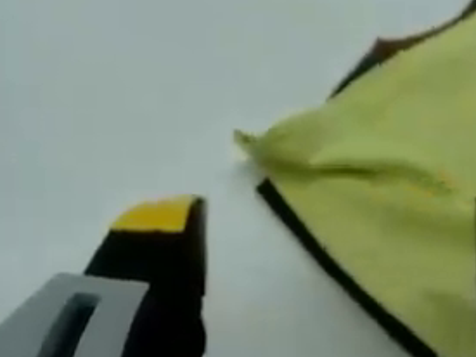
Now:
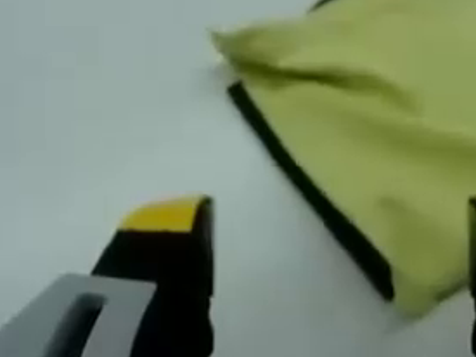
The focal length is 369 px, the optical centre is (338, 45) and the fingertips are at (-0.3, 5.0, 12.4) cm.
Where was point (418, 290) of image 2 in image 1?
out of view
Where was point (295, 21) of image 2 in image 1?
[319, 113]
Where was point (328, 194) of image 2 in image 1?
[368, 289]
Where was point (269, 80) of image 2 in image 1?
[298, 175]
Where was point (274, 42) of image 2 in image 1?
[303, 142]
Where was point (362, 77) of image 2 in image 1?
[392, 166]
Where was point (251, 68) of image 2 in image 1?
[280, 166]
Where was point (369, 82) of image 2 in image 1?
[399, 171]
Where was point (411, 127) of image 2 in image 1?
[442, 209]
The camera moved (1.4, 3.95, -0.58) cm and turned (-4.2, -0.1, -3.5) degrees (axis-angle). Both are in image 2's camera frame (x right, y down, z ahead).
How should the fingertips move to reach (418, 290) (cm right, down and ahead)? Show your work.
Same point in image 1: out of view, so can't triangulate
Depth by eye: about 15.0 cm
Right of the camera: about 4.0 cm
Down from the camera: about 12.1 cm
Offset = (right, down, depth) - fingertips = (4.0, 12.1, 15.0) - (-0.3, 5.0, 12.4) = (4.3, 7.1, 2.6) cm
Would the fingertips close on that exact spot? no
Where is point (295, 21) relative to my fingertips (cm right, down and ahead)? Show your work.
Same point in image 1: (319, 113)
Lens distortion: small
Corrected for the turn = (319, 113) rotated by (4.2, 0.1, 3.5) degrees = (317, 84)
Shift in y = 84 - 21 = 63 px
Pixels from centre = 84 - 45 = 39 px
Depth = (focal length * move down - pixels from centre * move ahead) / shift = (369 * 3.95 - 39 * (-0.58)) / 63 = (1457.55 - (-22.62)) / 63 = 1480.17 / 63 = 23.5 cm
Right of the camera = (x - centre x) * depth / focal length = (295 - 338) * 23.5 / 369 = -2.7 cm
Down from the camera = (y - centre y) * depth / focal length = (21 - 45) * 23.5 / 369 = -1.5 cm
Offset = (right, down, depth) - fingertips = (-2.7, -1.5, 23.5) - (-0.3, 5.0, 12.4) = (-2.4, -6.5, 11.1) cm
Would the fingertips close on that exact spot? no
